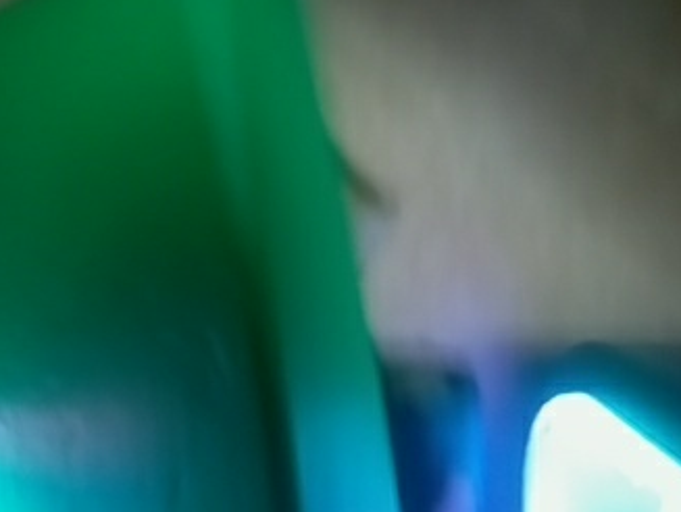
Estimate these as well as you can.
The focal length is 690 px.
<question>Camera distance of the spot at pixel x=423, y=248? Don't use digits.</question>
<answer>Eight centimetres</answer>
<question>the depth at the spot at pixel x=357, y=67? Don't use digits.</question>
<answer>Seven centimetres</answer>
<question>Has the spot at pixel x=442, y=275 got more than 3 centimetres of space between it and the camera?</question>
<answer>Yes</answer>
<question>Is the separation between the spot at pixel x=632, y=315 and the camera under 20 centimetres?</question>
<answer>Yes</answer>
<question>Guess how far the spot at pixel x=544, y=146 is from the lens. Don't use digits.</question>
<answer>Eight centimetres</answer>
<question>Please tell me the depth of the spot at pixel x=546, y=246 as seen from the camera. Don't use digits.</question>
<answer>Eight centimetres</answer>
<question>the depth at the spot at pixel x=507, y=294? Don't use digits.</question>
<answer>Eight centimetres</answer>
